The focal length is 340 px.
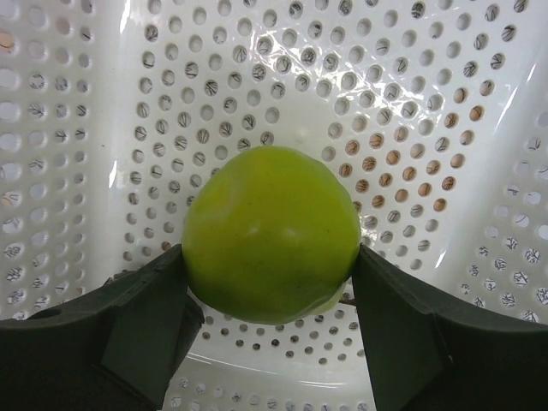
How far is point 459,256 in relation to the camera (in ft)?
0.587

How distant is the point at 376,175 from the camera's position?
0.566 ft

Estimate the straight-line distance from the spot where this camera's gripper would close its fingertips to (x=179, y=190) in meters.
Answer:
0.065

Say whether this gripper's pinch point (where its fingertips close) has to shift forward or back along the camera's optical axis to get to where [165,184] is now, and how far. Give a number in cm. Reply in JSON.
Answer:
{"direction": "forward", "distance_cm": 2.9}

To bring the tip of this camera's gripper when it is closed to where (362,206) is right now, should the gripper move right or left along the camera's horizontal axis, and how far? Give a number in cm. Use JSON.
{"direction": "right", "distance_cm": 4.8}

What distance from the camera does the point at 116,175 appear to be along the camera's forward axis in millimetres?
178

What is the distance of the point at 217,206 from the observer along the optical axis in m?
0.116

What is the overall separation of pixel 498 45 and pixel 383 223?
98mm

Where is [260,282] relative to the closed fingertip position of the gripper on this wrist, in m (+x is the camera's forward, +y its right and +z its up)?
(-0.038, -0.003, -0.005)

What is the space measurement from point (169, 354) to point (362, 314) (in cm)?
7.3

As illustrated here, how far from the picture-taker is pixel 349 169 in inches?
6.79

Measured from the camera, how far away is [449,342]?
0.216 feet

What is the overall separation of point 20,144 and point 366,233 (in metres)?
0.163

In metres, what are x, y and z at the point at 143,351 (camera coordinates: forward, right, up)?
(0.094, -0.037, -0.040)

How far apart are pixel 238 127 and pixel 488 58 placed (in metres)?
0.121

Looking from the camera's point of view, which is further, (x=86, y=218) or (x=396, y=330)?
(x=86, y=218)

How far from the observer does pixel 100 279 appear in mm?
195

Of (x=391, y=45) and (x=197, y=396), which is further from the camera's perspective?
(x=197, y=396)

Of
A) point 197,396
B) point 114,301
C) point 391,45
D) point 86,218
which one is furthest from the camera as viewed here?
point 197,396

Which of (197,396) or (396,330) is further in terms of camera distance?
(197,396)

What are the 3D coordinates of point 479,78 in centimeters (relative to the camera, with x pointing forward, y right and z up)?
(15.6, 9.7, 6.1)

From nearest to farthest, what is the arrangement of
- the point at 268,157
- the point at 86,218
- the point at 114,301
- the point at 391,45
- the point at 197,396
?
the point at 114,301
the point at 268,157
the point at 391,45
the point at 86,218
the point at 197,396

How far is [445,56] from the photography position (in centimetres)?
15.4

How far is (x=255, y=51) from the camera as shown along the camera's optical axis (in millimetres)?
157

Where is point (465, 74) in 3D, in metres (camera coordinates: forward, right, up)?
(0.158, 0.091, 0.064)

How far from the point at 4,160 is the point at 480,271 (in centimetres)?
21.4

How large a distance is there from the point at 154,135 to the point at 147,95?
20mm
